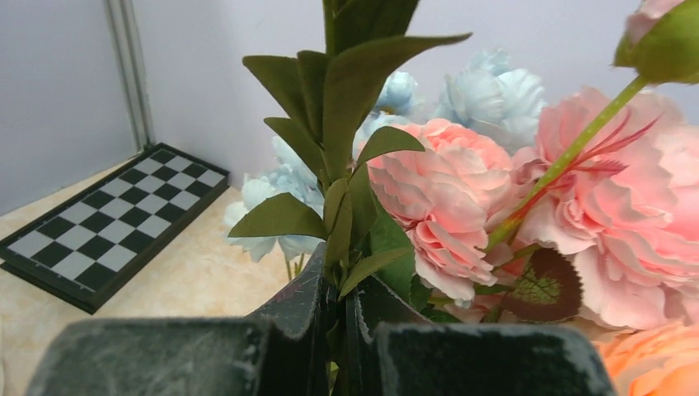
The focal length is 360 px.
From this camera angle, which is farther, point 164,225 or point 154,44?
point 154,44

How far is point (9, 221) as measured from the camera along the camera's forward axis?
54.6 centimetres

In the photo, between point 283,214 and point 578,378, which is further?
point 283,214

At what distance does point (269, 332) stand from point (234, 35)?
569 mm

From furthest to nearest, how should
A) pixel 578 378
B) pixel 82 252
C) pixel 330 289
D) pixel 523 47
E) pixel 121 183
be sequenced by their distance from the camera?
pixel 121 183, pixel 82 252, pixel 523 47, pixel 330 289, pixel 578 378

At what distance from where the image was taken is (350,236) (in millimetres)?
108

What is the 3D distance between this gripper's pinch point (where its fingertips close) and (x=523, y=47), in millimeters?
320

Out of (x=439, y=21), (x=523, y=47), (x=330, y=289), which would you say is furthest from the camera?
(x=439, y=21)

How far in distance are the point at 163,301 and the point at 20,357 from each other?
15.9 centimetres

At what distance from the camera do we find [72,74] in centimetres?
59.2

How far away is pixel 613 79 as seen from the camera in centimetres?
33.1

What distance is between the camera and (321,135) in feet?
0.32

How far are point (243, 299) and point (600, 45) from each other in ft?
1.75

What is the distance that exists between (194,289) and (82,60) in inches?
17.06

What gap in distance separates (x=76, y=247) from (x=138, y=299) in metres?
0.12

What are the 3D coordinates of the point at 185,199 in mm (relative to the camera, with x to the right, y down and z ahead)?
(-283, -2, 609)

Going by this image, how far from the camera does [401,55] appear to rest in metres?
0.08

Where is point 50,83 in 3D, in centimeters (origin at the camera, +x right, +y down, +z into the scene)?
(-48.6, -18.9, 57.2)

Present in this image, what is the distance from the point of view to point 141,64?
0.66m

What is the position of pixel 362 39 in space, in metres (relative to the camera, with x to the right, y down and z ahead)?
(0.003, -0.041, 0.091)

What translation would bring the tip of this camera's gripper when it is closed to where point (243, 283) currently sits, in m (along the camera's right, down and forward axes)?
(-0.163, 0.110, 0.410)

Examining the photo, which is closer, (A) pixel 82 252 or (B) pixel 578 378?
(B) pixel 578 378

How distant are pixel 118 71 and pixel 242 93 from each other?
11.01 inches

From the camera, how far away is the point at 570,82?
34.6cm

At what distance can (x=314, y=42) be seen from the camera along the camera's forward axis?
0.46m

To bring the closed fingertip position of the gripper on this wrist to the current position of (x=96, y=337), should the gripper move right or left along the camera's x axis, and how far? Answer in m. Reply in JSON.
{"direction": "left", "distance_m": 0.019}

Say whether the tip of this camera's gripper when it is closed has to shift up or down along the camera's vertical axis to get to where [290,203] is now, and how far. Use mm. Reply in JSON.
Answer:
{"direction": "up", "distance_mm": 20}
